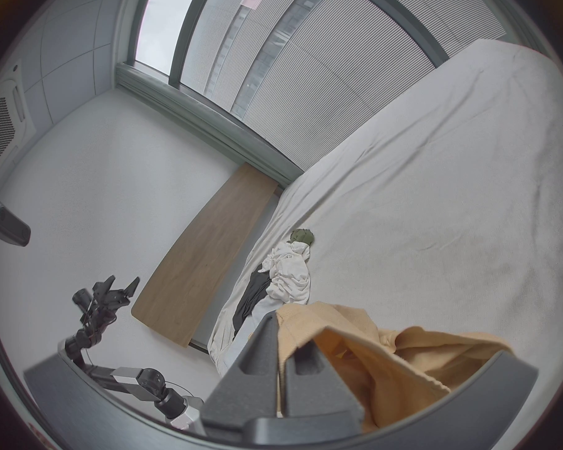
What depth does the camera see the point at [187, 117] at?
1187 mm.
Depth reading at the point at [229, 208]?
1209 mm.
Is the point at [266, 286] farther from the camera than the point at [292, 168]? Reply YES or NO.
NO.
